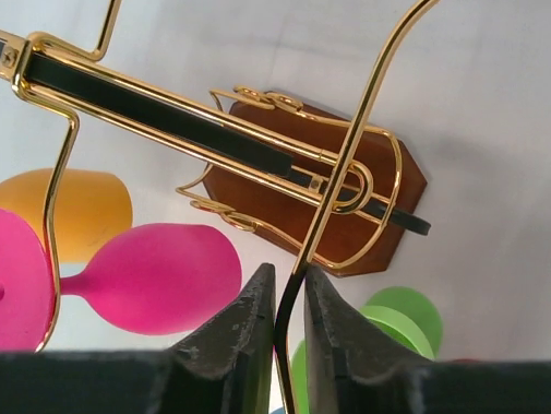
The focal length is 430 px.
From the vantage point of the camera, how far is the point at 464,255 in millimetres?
367

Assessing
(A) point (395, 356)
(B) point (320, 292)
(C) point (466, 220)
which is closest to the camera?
(A) point (395, 356)

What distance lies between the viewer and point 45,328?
18.5cm

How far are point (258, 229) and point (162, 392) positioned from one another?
41.1 cm

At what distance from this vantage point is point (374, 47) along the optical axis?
1.352ft

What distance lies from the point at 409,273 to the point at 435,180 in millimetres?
88

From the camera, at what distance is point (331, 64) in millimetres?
429

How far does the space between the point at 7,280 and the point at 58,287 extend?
2.6 centimetres

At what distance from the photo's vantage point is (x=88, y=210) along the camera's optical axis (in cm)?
35.2

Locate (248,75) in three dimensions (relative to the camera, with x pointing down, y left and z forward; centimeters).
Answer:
(-14.0, 2.9, 46.5)

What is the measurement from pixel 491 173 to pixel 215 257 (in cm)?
24.9

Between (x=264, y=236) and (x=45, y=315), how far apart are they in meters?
0.270

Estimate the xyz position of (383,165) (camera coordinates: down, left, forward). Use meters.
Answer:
(-0.038, -0.100, 0.393)

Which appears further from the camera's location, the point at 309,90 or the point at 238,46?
the point at 238,46

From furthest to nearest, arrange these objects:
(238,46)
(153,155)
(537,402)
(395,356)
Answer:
(153,155), (238,46), (395,356), (537,402)

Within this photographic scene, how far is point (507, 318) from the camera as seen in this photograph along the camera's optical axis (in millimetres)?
349

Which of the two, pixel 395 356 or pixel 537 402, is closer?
pixel 537 402

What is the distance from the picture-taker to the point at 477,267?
1.186 feet

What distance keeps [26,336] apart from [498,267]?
1.128ft

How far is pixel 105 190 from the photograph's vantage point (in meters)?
0.372

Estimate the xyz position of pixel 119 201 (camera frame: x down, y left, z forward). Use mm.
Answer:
(-5, 136, 379)

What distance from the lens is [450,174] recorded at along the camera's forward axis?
1.235 feet

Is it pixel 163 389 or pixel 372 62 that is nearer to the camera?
pixel 163 389
